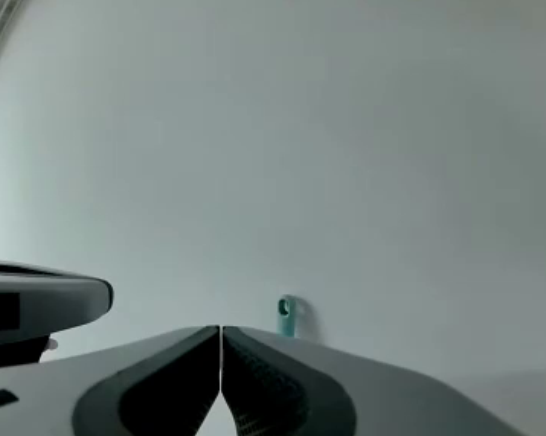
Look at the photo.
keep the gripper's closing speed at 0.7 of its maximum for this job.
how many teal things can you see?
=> just one
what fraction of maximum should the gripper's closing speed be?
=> 0.7 of maximum
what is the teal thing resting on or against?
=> the teal thing is against a plain pale surface.
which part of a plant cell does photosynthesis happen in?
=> the chloroplast
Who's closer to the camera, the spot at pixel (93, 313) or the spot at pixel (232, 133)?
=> spot at pixel (93, 313)
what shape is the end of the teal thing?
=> rounded
